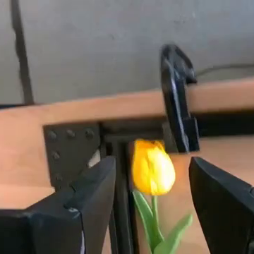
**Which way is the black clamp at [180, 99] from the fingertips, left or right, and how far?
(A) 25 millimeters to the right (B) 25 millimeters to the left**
A

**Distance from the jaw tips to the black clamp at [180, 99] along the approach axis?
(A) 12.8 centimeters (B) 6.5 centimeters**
B

